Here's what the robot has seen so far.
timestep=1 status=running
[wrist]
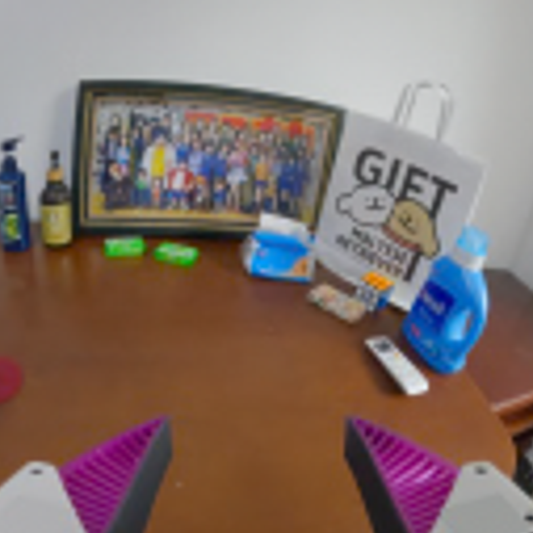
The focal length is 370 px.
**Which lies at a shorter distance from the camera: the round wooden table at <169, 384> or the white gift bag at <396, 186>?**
The round wooden table is closest.

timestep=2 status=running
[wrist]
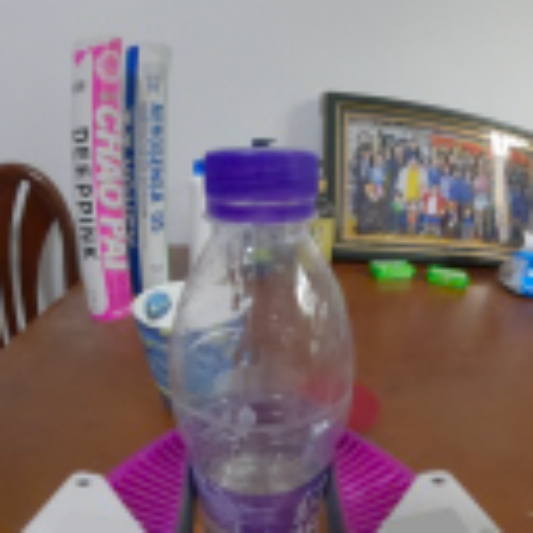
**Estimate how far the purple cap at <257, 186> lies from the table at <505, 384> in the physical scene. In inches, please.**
16.5 inches or so.

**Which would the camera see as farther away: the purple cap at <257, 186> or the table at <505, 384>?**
The table is the farther one.

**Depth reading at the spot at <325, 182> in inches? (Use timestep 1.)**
The spot at <325, 182> sits about 34.2 inches away.

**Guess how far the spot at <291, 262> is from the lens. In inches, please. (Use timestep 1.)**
Around 29.2 inches.

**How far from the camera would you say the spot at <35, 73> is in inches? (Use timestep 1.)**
Roughly 24.0 inches.

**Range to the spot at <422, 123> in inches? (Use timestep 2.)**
The spot at <422, 123> sits about 27.0 inches away.

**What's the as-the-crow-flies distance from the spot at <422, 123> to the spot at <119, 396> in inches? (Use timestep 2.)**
Just about 29.0 inches.

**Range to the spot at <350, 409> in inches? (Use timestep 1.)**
That's 18.7 inches.

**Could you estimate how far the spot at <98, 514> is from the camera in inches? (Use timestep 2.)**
It's 2.8 inches away.

